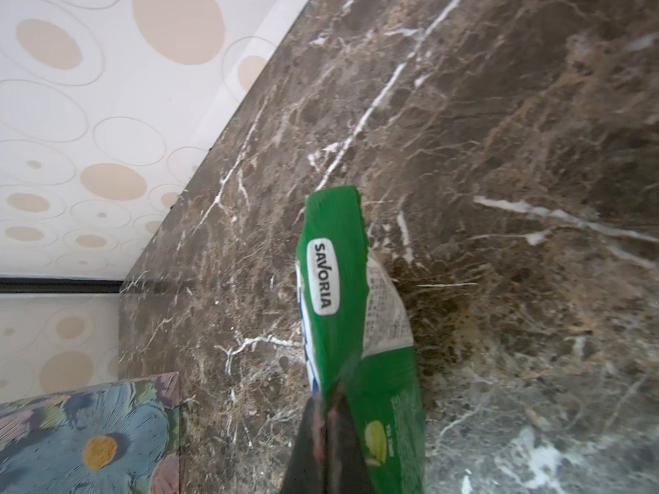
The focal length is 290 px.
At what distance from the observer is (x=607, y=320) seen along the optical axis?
142 millimetres

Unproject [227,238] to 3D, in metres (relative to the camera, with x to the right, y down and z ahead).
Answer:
(-0.149, -0.012, 0.420)

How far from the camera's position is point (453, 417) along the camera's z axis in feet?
0.603

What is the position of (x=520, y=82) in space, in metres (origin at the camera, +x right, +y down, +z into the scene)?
(0.118, -0.095, 0.180)

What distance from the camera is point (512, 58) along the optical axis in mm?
185

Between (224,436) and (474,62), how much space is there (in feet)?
1.483

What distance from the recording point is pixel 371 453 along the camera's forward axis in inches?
3.55

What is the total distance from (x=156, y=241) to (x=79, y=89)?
12.30 inches

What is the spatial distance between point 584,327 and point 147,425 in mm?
509

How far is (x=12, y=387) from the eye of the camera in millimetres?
659

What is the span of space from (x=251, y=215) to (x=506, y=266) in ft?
0.975

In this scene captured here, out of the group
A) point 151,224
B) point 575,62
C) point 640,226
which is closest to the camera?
point 640,226

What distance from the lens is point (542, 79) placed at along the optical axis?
0.172 meters

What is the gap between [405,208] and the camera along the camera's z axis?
22.5cm

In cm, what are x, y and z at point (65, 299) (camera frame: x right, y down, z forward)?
(-72.9, 13.4, 79.1)

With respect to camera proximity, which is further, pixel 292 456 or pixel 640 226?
pixel 640 226

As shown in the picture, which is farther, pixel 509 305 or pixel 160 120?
pixel 160 120

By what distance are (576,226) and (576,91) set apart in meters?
0.070

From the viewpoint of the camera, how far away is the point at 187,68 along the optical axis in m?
0.417

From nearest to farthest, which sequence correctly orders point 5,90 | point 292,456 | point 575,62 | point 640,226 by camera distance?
point 292,456, point 640,226, point 575,62, point 5,90

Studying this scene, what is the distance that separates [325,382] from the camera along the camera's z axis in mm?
84

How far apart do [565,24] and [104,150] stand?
2.027 ft

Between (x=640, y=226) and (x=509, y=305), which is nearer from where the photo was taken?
(x=640, y=226)
